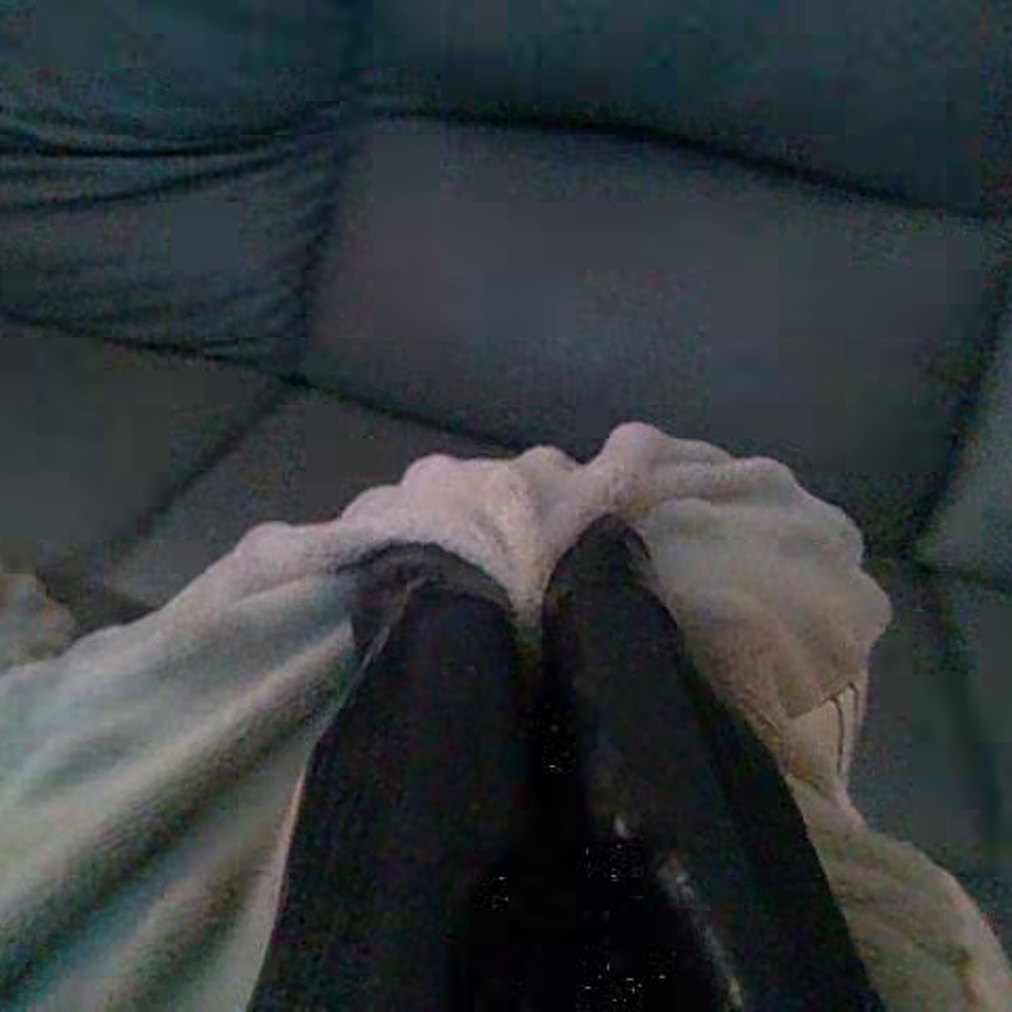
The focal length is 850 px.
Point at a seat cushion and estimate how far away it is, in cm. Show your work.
Pixel: (532, 285)
Endpoints: (337, 228), (964, 390)
Apparent size = √((964 − 337)² + (390 − 228)²) = 648 px
Real size ≈ 48.2 cm
Distance from the camera = focal length × real size ÷ apparent size = 850 × 48.2 ÷ 648 = 63.2 cm
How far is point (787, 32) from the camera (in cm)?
54.9
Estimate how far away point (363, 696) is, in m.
0.068
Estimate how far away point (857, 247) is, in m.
0.596
